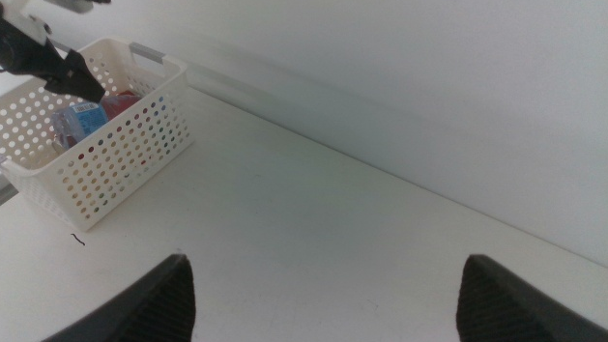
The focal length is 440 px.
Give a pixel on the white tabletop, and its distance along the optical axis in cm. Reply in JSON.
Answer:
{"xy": [312, 229], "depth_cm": 62.3}

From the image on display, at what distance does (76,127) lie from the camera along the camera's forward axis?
61.7 cm

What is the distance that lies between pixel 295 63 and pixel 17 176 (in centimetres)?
39.8

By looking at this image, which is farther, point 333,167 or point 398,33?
point 333,167

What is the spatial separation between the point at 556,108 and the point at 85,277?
60.6 cm

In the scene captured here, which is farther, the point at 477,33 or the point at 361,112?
the point at 361,112

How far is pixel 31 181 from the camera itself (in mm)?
518

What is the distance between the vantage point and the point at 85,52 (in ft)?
2.230

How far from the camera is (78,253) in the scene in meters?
0.589

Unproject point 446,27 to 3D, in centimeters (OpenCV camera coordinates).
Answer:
(16.3, -16.4, 50.6)

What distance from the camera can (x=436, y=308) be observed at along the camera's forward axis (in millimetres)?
541

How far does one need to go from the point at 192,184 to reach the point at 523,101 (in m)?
0.471

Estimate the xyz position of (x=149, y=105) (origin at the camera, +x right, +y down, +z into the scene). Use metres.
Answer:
(-0.218, -0.092, 0.614)

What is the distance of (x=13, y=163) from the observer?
20.22 inches

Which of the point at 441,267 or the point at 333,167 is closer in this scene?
the point at 441,267

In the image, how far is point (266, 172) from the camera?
70.3 centimetres

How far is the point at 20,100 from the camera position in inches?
24.53

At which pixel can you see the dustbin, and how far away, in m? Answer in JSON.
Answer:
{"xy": [103, 151], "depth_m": 0.573}

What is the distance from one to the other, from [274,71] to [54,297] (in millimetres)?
445
